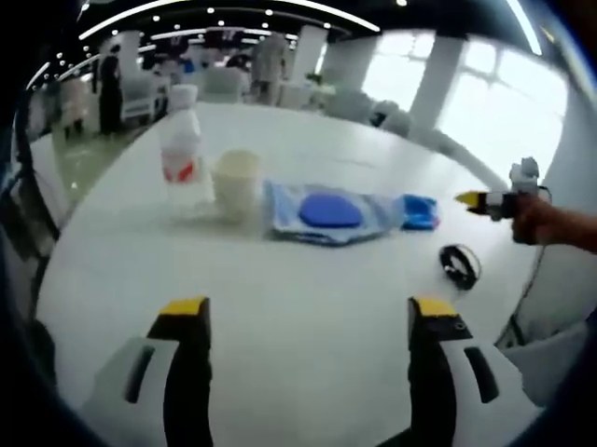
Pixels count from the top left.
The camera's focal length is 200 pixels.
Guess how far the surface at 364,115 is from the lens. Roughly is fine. 196 centimetres
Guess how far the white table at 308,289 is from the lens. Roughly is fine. 22 centimetres
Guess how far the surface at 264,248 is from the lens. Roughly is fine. 25 centimetres
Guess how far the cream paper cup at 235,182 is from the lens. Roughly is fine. 22 centimetres
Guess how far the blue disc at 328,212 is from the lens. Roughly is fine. 31 centimetres
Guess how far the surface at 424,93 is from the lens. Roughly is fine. 211 centimetres
